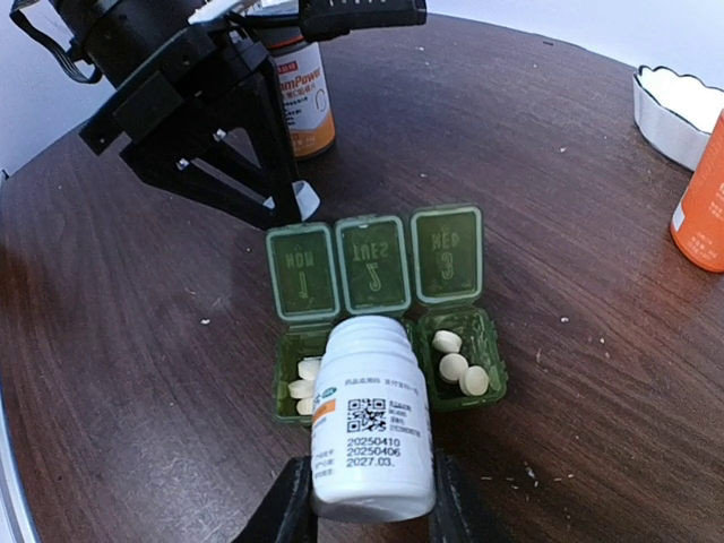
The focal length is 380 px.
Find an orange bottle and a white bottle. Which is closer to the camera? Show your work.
Orange bottle: at (697, 223), depth ≈ 16.1 cm
White bottle: at (370, 427), depth ≈ 8.3 cm
Comparison: 8.3 < 16.1
Closer to the camera: white bottle
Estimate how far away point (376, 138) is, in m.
0.28
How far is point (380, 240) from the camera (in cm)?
15.2
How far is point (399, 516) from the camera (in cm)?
8.1
